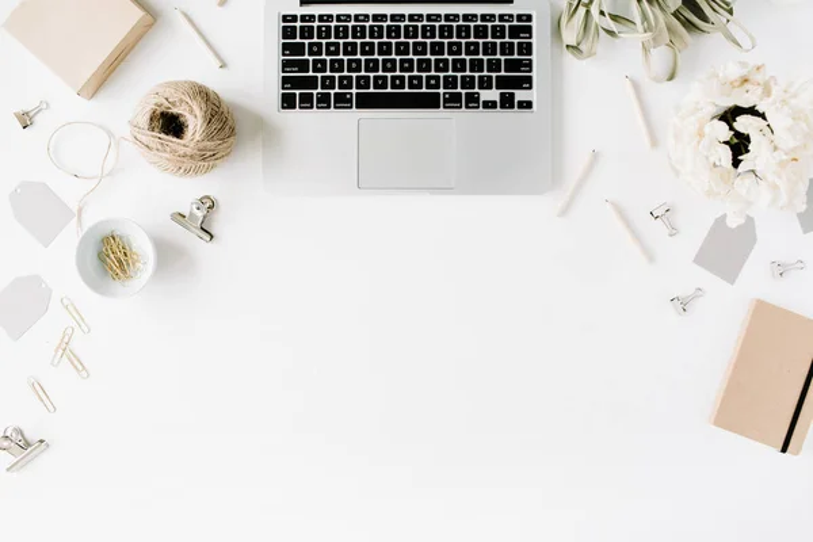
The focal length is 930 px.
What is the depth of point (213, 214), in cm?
102.7
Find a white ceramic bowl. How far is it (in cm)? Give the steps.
Position in the image: (98, 268)
Opposite edges: (81, 279), (147, 235)
Apparent size = √((147 - 81)² + (279 - 235)²) = 79 px
Physical size ≈ 8.5 cm
Distance = focal length × physical size / apparent size = 930 × 8.5 / 79 = 100.1 cm
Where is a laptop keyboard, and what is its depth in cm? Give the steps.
Position in the image: (407, 61)
Opposite edges: (279, 64), (534, 61)
Apparent size = √((534 - 279)² + (64 - 61)²) = 255 px
Physical size ≈ 27.6 cm
Distance = focal length × physical size / apparent size = 930 × 27.6 / 255 = 100.7 cm
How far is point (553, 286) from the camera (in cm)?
102.6
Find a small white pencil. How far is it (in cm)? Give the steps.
Position in the image: (640, 113)
Opposite edges: (628, 76), (651, 148)
Apparent size = √((651 - 628)² + (148 - 76)²) = 76 px
Physical size ≈ 8.3 cm
Distance = focal length × physical size / apparent size = 930 × 8.3 / 76 = 101.6 cm
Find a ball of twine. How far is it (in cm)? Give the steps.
Position in the image: (183, 129)
Opposite edges: (134, 115), (233, 142)
Apparent size = √((233 - 134)² + (142 - 115)²) = 103 px
Physical size ≈ 10.6 cm
Distance = focal length × physical size / apparent size = 930 × 10.6 / 103 = 95.7 cm
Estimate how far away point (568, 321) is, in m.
1.025
